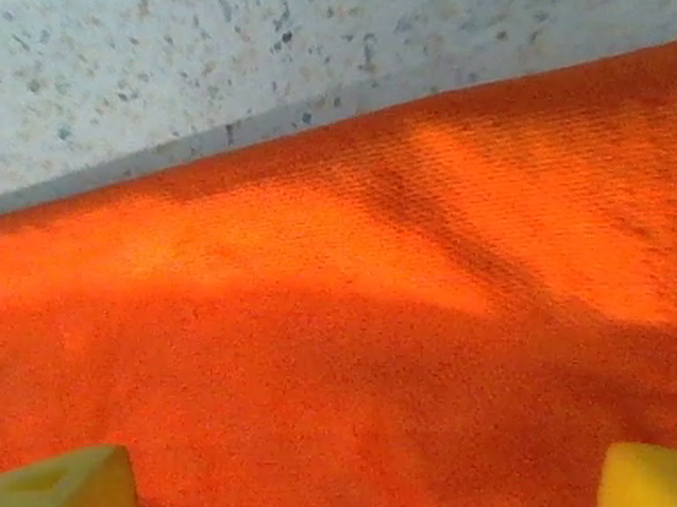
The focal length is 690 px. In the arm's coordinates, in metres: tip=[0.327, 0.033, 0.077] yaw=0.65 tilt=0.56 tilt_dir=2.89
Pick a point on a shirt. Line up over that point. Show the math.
Shirt: pixel (458, 271)
Where the gripper would land: (467, 377)
Gap right in the image ~ -0.001 m
Gap up in the image ~ 0.023 m
Image right, in the arm's axes = (cos(yaw), sin(yaw)) = (cos(0.65), sin(0.65)) = (0.796, 0.605)
Image up, in the arm's axes = (-sin(yaw), cos(yaw)) = (-0.605, 0.796)
Move = gap right * image right + gap up * image up = -0.001 * (0.796, 0.605) + 0.023 * (-0.605, 0.796) = (-0.015, 0.018) m
Target = tip + move = (0.327, 0.033) + (-0.015, 0.018) = (0.312, 0.051) m
Distance to move = sqrt((-0.015)**2 + 0.018**2) = 0.023 m
Lined up already (within 0.02 m)? 0.023 >= 0.02, so no
